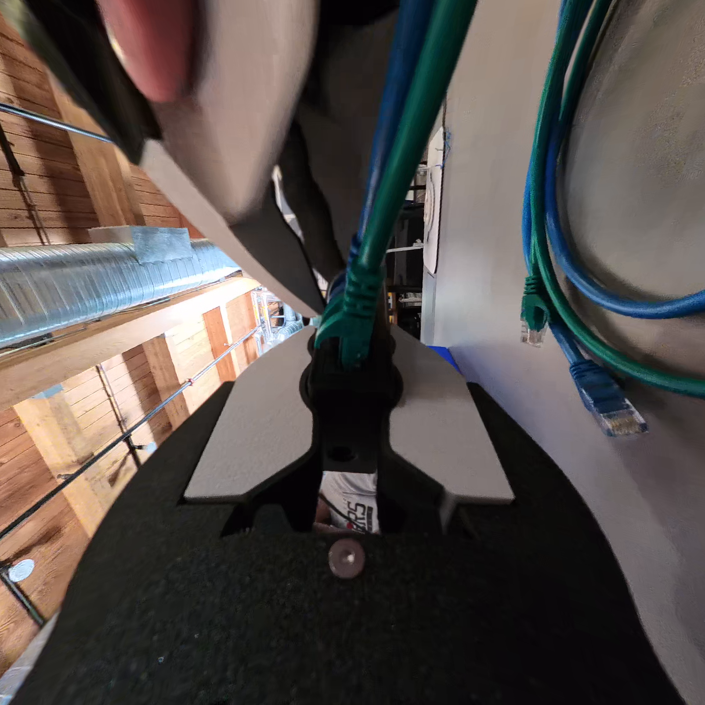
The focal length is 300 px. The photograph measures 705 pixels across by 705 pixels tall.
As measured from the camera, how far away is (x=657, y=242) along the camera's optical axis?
4.22 inches

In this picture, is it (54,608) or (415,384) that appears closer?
(415,384)

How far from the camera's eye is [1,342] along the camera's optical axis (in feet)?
4.813

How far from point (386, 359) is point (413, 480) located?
3.5 centimetres

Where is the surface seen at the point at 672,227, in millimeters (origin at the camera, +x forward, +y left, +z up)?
(101, -109, 43)

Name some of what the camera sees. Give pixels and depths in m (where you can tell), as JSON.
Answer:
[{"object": "blue cord", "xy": [393, 133]}, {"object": "grey table", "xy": [496, 267], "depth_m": 0.257}, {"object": "loose blue plug", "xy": [606, 400], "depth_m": 0.118}, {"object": "black switch", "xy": [351, 419], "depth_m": 0.088}, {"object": "loose green plug", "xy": [532, 316], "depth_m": 0.163}]

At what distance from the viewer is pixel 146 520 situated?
0.058 metres

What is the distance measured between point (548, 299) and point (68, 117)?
397.1 centimetres

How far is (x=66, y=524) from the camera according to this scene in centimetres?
251.2

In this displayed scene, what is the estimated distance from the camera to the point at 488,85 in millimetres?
269

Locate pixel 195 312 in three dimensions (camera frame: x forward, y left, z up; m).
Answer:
(3.378, 1.789, 0.455)

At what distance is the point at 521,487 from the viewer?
0.064 m

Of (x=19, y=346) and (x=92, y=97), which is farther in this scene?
(x=19, y=346)

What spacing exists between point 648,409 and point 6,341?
2.315 metres

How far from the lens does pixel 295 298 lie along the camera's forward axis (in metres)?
0.085

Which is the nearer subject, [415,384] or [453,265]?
[415,384]

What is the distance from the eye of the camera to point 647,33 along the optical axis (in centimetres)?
10.9

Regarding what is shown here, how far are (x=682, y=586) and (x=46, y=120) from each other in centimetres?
309.4
